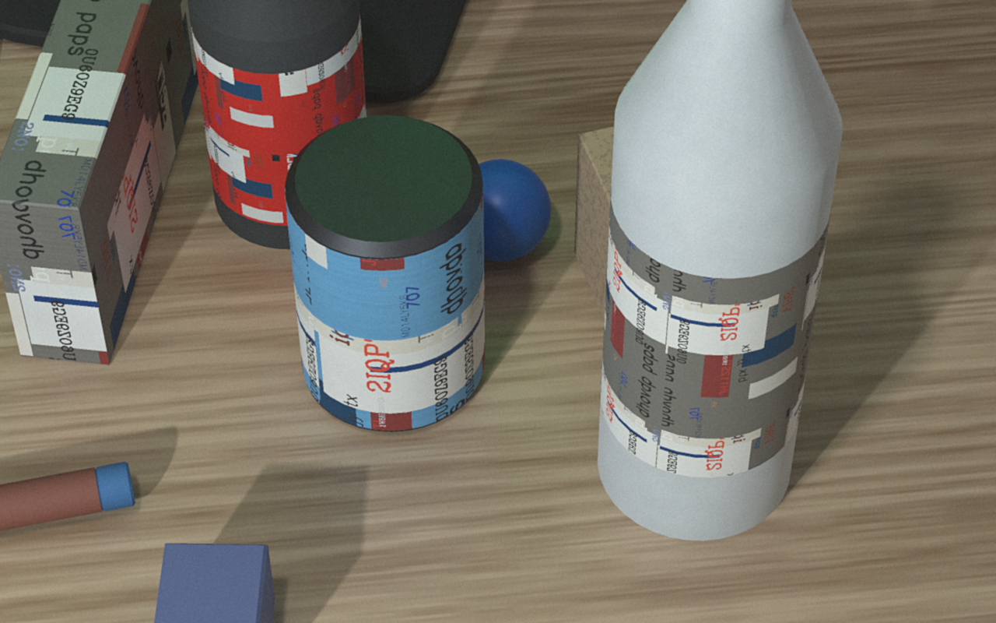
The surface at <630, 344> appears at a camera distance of 32.7 inches.
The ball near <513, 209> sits 37.8 inches from the camera.
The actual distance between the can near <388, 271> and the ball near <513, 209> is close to 4.7 inches.
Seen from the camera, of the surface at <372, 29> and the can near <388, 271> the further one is the surface at <372, 29>.
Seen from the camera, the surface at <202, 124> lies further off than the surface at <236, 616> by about 8.6 inches.
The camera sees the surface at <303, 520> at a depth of 35.5 inches.
